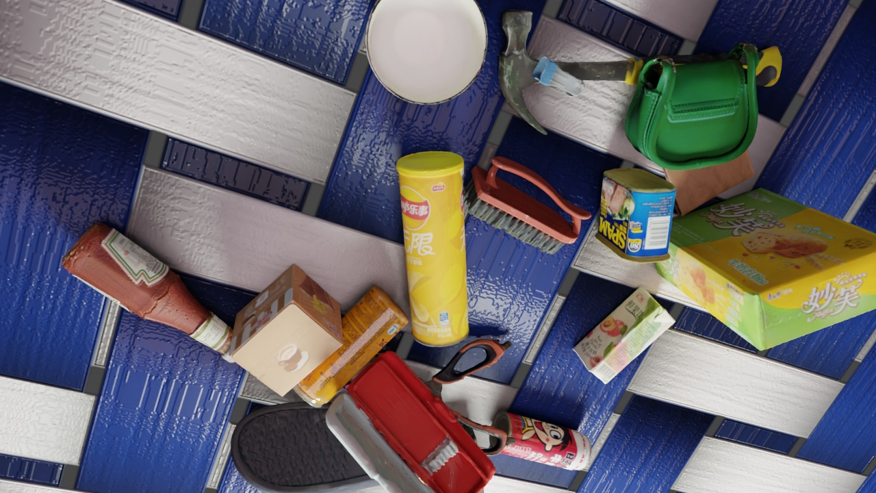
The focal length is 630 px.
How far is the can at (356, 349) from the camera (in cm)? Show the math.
Endpoints: (299, 395), (393, 301)
True size ≈ 15.4 cm
Apparent size = √((393 − 299)² + (395 − 301)²) = 133 px
Distance from the camera = focal length × true size ÷ apparent size = 630 × 15.4 ÷ 133 = 72.9 cm
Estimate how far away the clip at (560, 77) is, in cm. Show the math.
Endpoints: (536, 66), (580, 93)
True size ≈ 5.4 cm
Apparent size = √((580 − 536)² + (93 − 66)²) = 52 px
Distance from the camera = focal length × true size ÷ apparent size = 630 × 5.4 ÷ 52 = 65.4 cm
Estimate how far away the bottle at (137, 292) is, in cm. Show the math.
Endpoints: (67, 251), (233, 361)
True size ≈ 21.4 cm
Apparent size = √((233 − 67)² + (361 − 251)²) = 199 px
Distance from the camera = focal length × true size ÷ apparent size = 630 × 21.4 ÷ 199 = 67.7 cm
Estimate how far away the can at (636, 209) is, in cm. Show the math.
Endpoints: (637, 168), (637, 262)
True size ≈ 10.7 cm
Apparent size = 262 − 168 = 94 px
Distance from the camera = focal length × true size ÷ apparent size = 630 × 10.7 ÷ 94 = 71.7 cm
